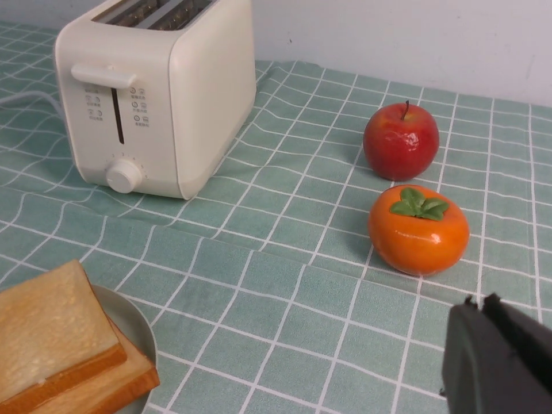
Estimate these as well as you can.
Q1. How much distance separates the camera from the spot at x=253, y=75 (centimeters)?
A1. Roughly 63.8 cm from the viewpoint.

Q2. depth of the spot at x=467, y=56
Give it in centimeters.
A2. 73.9 cm.

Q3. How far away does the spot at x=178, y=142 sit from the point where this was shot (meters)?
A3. 0.475 m.

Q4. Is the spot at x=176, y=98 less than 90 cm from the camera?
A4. yes

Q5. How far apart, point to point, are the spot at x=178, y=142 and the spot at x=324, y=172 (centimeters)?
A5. Best guess: 18.6 cm.

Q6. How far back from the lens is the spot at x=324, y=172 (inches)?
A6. The spot at x=324, y=172 sits about 23.3 in away.

